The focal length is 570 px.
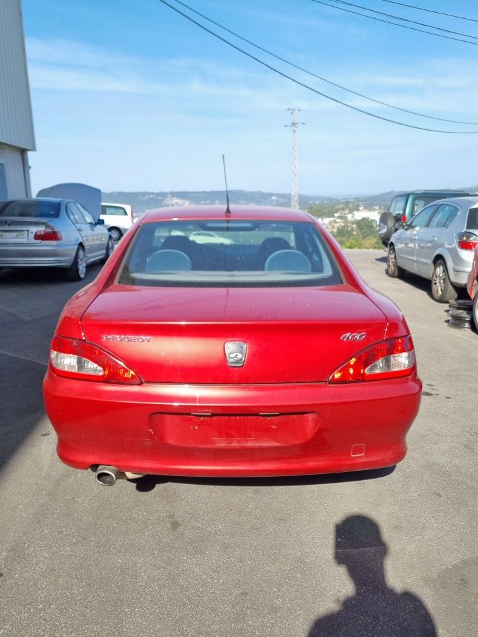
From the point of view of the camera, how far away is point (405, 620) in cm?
210

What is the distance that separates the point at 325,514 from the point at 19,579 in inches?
55.3

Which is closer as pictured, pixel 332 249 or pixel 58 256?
pixel 332 249

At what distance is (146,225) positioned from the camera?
3543 millimetres

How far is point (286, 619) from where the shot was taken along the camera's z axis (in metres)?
2.10

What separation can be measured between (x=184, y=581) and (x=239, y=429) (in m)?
0.64

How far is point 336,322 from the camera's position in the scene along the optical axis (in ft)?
7.94

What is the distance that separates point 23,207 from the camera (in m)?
10.1

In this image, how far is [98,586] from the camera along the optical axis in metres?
2.26

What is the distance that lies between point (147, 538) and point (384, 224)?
13.3 m

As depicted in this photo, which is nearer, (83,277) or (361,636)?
(361,636)

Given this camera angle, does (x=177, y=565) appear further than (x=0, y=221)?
No

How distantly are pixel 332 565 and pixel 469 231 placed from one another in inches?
253

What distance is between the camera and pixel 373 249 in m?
21.1

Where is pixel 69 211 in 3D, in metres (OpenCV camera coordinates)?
(-3.14, -1.98, 10.45)

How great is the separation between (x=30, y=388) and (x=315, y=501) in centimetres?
269

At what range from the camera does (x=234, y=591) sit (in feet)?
7.37

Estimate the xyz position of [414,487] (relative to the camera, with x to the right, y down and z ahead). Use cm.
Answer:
(94, 91, 307)

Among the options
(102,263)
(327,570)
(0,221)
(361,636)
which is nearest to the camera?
(361,636)

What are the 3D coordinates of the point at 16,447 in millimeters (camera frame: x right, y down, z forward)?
(-1377, 799, 3503)

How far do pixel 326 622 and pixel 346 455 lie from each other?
2.19ft

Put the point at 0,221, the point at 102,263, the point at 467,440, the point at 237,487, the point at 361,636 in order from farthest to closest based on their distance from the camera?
the point at 102,263, the point at 0,221, the point at 467,440, the point at 237,487, the point at 361,636

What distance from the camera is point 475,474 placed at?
10.6ft
